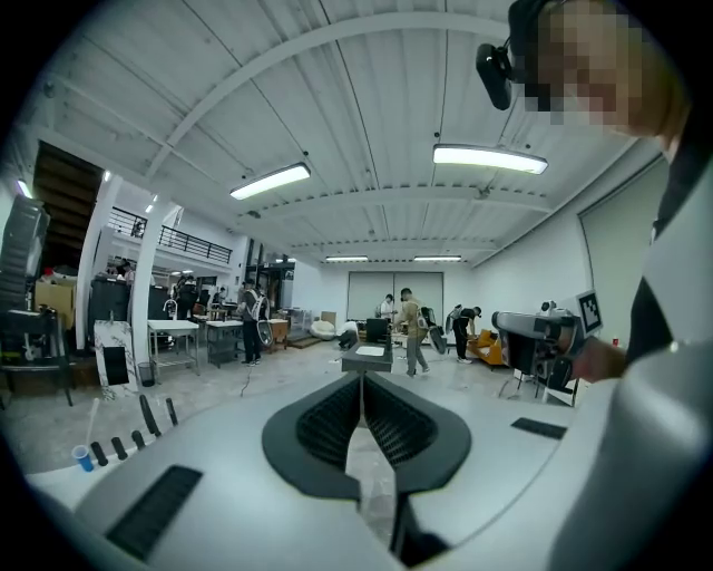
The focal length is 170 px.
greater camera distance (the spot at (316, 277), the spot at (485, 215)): the spot at (316, 277)
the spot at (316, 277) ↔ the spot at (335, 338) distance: 225 centimetres
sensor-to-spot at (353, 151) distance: 158 centimetres
